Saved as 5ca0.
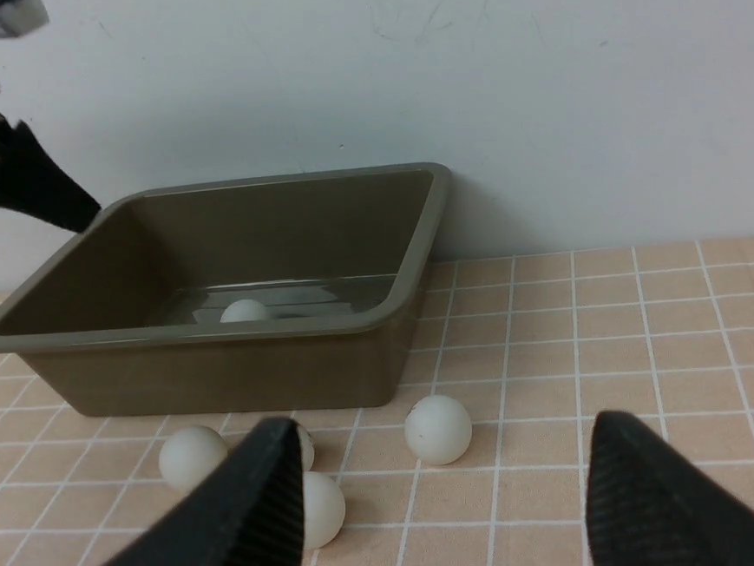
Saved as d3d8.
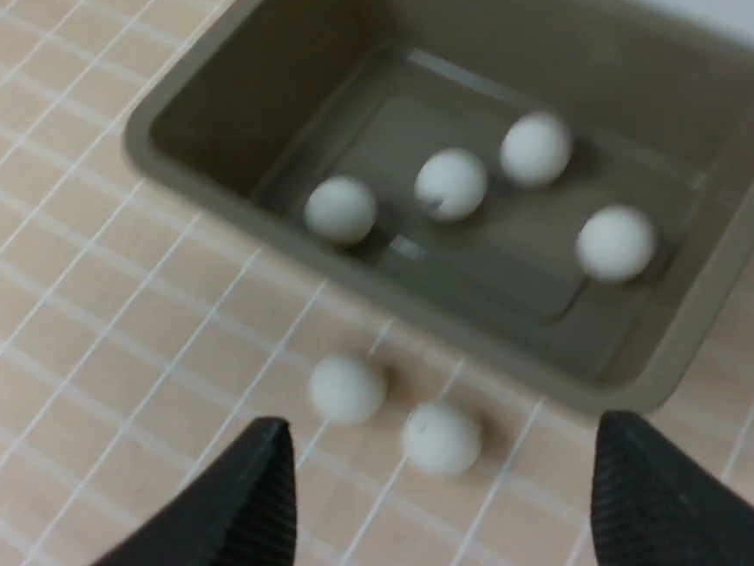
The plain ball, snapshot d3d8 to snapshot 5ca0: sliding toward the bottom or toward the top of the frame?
toward the bottom
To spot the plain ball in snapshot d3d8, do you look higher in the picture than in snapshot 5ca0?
yes
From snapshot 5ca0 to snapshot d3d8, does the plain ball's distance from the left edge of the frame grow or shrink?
grow
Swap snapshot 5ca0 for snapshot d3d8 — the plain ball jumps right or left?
right
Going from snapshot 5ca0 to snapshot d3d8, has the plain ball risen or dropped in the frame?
risen
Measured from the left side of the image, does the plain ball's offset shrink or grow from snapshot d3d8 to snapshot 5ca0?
shrink
